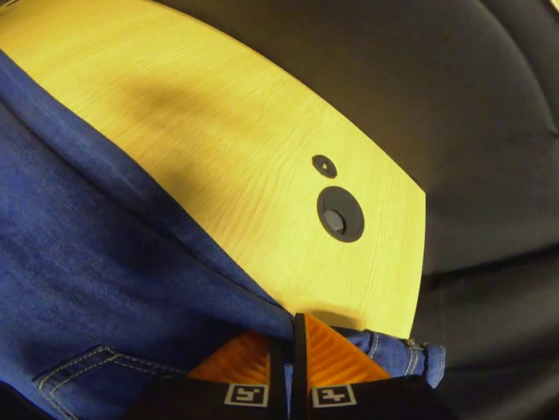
Of the surface at 117,326 and the surface at 484,176, the more distant from the viewpoint is the surface at 484,176.
Of the surface at 260,169 and the surface at 88,282, the more distant from the viewpoint is the surface at 260,169.
Of the surface at 144,221 and the surface at 497,194, the more distant from the viewpoint is the surface at 497,194.
The surface at 501,221 sits 26.7 cm from the camera.
